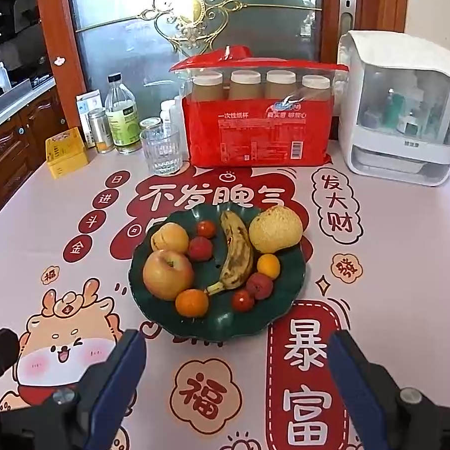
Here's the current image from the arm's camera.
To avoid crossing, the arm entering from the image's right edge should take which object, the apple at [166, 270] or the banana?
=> the banana
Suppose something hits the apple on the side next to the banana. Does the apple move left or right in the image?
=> left
